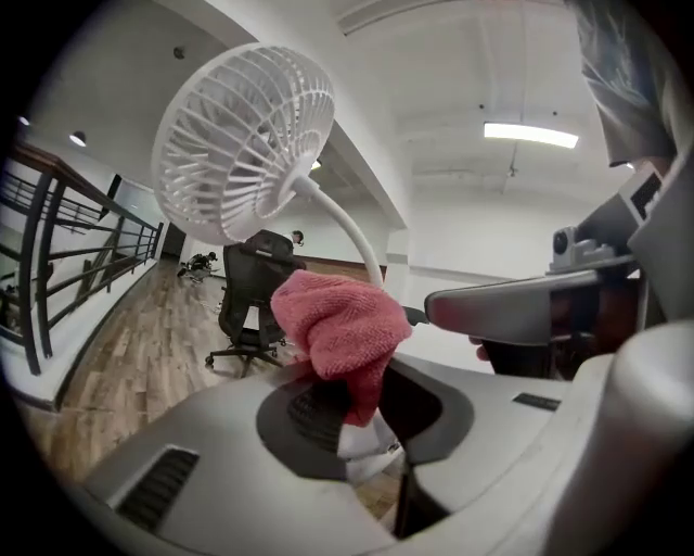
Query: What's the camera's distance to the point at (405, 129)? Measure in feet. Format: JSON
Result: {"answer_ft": 6.1}
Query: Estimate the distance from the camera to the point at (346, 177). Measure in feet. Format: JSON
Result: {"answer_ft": 10.2}
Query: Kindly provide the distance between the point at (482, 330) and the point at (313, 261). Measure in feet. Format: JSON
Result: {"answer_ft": 14.0}
